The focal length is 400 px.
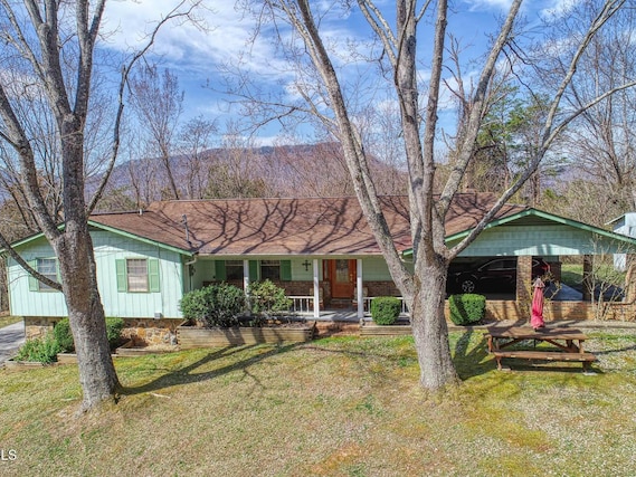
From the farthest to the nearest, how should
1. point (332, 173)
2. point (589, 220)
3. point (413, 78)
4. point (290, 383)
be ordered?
point (332, 173), point (589, 220), point (290, 383), point (413, 78)

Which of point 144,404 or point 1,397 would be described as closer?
point 144,404

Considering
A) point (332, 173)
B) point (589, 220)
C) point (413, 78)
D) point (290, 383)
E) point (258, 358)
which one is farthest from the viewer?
point (332, 173)

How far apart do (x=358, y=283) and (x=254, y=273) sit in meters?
4.14

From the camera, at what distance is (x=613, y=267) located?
11.3 m

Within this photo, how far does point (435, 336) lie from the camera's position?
22.8ft

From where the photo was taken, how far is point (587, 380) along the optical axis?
25.0 feet

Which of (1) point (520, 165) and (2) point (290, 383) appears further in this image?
(1) point (520, 165)

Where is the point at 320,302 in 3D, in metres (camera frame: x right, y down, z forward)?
(0.07, 2.19, 13.90)

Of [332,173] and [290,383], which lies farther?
[332,173]

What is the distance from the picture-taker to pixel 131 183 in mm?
27857

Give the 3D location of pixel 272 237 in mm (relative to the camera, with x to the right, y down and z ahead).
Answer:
(-1559, -37, 13720)

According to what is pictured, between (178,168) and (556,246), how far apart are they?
978 inches

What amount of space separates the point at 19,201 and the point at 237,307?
15854 mm

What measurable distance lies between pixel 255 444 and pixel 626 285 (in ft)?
34.9

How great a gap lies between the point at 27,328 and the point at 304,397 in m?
11.0

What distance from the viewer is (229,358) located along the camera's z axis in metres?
10.3

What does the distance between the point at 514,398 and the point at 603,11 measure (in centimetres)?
641

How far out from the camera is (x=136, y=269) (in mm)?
12608

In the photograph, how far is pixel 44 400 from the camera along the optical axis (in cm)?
856

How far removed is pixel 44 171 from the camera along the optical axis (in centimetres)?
1869

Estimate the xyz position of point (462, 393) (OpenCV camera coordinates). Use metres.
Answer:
(2.50, 2.70, 7.06)

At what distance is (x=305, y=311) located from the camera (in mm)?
13348
